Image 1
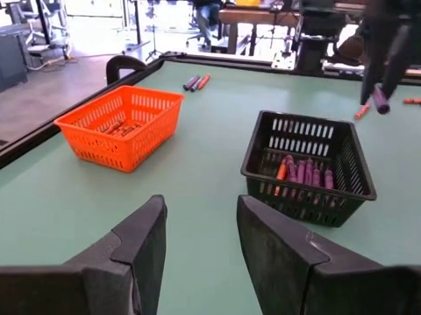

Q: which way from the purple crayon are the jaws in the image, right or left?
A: left
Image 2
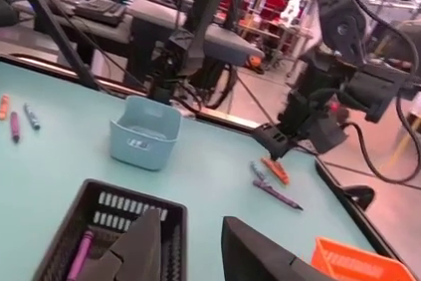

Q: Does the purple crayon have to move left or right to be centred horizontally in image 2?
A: right
